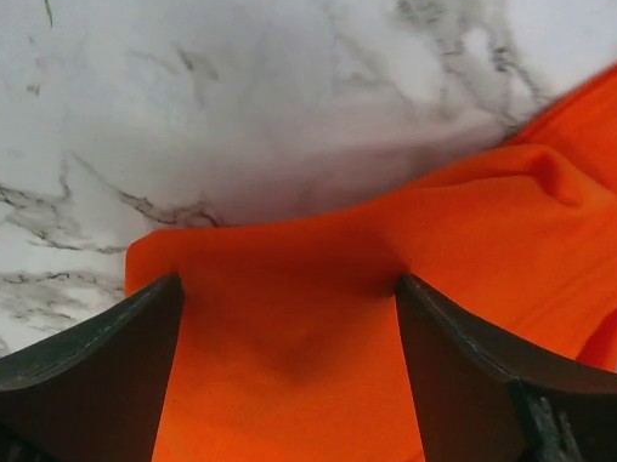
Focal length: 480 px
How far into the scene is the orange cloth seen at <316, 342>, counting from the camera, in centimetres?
15.7 cm

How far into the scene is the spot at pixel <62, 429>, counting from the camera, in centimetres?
7.8 cm

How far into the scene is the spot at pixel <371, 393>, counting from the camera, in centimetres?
17.0 cm

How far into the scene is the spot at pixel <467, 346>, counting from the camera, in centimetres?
8.8 cm

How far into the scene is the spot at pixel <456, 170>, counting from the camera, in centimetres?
16.6 cm

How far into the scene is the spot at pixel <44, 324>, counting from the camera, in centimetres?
17.7 cm

